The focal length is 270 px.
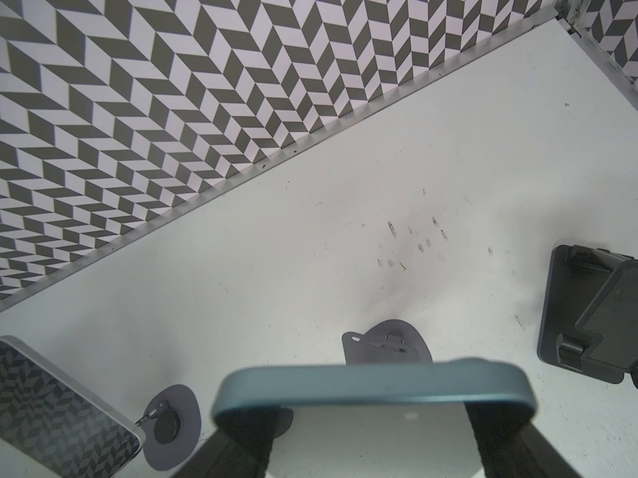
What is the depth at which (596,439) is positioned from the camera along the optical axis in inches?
7.28

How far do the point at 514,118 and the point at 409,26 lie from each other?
16.9cm

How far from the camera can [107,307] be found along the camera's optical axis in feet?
1.50

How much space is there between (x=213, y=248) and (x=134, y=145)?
0.14 m

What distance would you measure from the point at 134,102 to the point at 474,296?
16.43 inches

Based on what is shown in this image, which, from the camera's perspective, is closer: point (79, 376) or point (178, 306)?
point (178, 306)

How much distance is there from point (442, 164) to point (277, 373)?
32.4 centimetres

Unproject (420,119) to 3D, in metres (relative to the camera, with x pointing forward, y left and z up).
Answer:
(0.348, -0.140, 0.152)

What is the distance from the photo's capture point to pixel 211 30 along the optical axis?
0.30 metres

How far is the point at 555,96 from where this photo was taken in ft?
0.93

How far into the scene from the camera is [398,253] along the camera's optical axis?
305 millimetres

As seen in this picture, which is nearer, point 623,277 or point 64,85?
point 623,277

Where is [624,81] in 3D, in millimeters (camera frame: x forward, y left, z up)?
(288, -403, 201)

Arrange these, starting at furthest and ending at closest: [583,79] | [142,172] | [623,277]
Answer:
[142,172] → [583,79] → [623,277]

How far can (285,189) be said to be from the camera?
39.9cm

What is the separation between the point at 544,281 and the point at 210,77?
1.370ft

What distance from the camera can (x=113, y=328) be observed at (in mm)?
441

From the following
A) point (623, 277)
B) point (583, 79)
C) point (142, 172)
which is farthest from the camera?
point (142, 172)

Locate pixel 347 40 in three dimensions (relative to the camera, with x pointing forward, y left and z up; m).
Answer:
(0.328, -0.039, 0.224)

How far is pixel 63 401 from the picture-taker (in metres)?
0.27

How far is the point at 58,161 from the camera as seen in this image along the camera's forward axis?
0.38m

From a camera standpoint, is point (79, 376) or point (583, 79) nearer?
point (583, 79)

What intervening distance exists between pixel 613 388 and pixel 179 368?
1.587ft
